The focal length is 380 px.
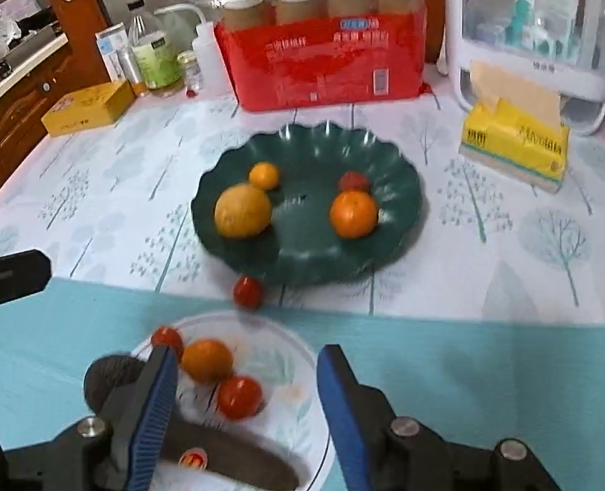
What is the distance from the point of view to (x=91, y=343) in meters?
0.325

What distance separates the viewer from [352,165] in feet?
1.425

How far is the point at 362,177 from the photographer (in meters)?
0.387

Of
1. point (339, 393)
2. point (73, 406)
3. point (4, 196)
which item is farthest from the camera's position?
point (4, 196)

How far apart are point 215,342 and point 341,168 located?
0.824 ft

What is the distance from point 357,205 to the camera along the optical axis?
34.9 centimetres

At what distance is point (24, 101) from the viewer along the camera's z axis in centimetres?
122.1

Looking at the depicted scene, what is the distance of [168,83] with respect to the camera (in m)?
0.633

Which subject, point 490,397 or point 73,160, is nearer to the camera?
point 490,397

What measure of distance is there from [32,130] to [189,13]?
1.228 m

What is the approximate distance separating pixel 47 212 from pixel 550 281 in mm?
645

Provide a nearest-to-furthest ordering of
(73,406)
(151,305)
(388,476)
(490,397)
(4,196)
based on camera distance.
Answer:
(388,476)
(490,397)
(73,406)
(151,305)
(4,196)

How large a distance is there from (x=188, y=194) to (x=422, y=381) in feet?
1.107

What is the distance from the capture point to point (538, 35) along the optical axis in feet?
1.222

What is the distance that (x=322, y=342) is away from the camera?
309 millimetres

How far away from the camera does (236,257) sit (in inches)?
13.96

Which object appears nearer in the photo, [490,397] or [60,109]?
[490,397]

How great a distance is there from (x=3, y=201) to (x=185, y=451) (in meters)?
0.586

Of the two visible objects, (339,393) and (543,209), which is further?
(543,209)

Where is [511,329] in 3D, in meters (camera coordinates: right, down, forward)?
(0.185, 0.071, 0.292)

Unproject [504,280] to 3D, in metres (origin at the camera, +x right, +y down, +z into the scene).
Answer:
(0.193, 0.032, 0.323)

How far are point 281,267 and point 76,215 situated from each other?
1.045ft

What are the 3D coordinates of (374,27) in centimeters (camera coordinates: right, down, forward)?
(10.2, -28.0, 43.0)
